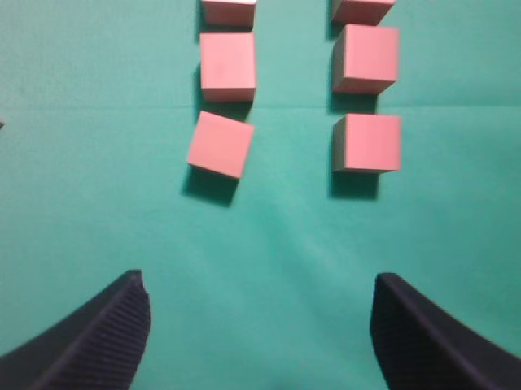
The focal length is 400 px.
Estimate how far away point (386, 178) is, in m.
0.250
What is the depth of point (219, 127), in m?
0.216
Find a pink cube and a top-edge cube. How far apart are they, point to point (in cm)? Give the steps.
Pink cube: at (366, 140), depth ≈ 22.2 cm
Top-edge cube: at (223, 12), depth ≈ 23.3 cm
Gap in the image plane ≈ 11.0 cm
Depth gap = 23.3 - 22.2 = 1.1 cm
Distance = √(gap in the image plane² + depth gap²) = √(11.0² + 1.1²) = 11.1 cm
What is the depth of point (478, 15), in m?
0.264
